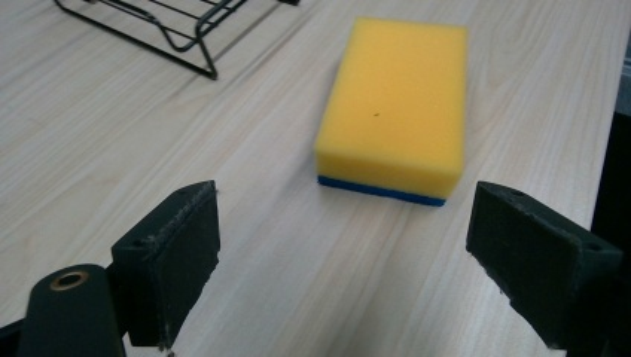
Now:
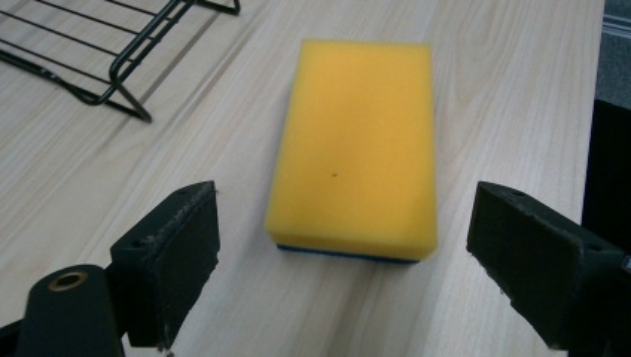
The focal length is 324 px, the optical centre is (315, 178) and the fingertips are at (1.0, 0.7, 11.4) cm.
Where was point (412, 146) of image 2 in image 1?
[446, 99]
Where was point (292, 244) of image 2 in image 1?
[332, 174]
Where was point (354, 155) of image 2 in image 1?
[394, 102]
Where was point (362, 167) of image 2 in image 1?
[400, 111]
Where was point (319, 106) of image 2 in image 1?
[367, 65]
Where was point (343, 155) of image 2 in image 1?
[384, 101]
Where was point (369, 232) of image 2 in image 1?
[403, 158]
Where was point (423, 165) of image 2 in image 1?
[454, 113]
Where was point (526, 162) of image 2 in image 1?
[548, 136]
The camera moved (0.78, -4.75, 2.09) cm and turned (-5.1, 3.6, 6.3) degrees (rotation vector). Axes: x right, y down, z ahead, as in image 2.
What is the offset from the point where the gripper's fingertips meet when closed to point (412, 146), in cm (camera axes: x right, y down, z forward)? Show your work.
Match in image 1: (446, 99)
Lens distortion: small
With the camera's turn undone = (446, 99) rotated by (5.1, -3.6, -6.3) degrees = (415, 57)
Parallax in y = 57 - 146 = -89 px
Pixels from centre = 57 - 178 = -121 px
Depth = (focal length · move down - pixels from centre · move ahead) / parallax = (324 · (-4.75) - (-121) · 2.09) / (-89) = (-1539 - (-252.89)) / (-89) = -1286.11 / (-89) = 14.5 cm
Right of the camera = (x - centre x) · depth / focal length = (412 - 315) · 14.5 / 324 = 4.3 cm
Down from the camera = (y - centre y) · depth / focal length = (146 - 178) · 14.5 / 324 = -1.4 cm
From the fingertips = (right, down, depth) - fingertips = (4.3, -1.4, 14.5) - (1.0, 0.7, 11.4) = (3.3, -2.1, 3.1) cm
If I closed now, would that point be between the fingertips? no
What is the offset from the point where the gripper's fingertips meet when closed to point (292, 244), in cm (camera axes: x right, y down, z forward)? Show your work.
Match in image 1: (332, 174)
Lens distortion: small
With the camera's turn undone = (332, 174) rotated by (5.1, -3.6, -6.3) degrees = (310, 144)
Parallax in y = 144 - 244 = -100 px
Pixels from centre = 144 - 178 = -34 px
Depth = (focal length · move down - pixels from centre · move ahead) / parallax = (324 · (-4.75) - (-34) · 2.09) / (-100) = (-1539 - (-71.06)) / (-100) = -1467.94 / (-100) = 14.7 cm
Right of the camera = (x - centre x) · depth / focal length = (292 - 315) · 14.7 / 324 = -1.0 cm
Down from the camera = (y - centre y) · depth / focal length = (244 - 178) · 14.7 / 324 = 3.0 cm
From the fingertips = (right, down, depth) - fingertips = (-1.0, 3.0, 14.7) - (1.0, 0.7, 11.4) = (-2.0, 2.3, 3.3) cm
If I closed now, would that point be between the fingertips? no
